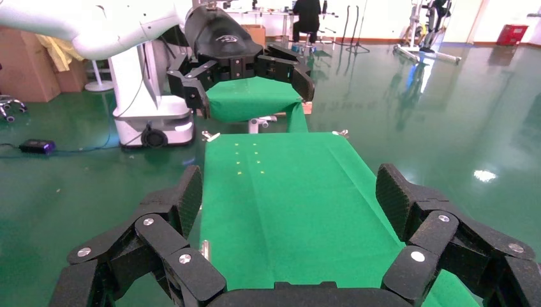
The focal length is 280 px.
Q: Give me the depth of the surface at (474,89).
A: That's 10.0 ft.
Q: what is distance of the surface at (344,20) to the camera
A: 15.1 ft.
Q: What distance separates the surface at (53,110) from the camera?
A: 7.9 ft or so.
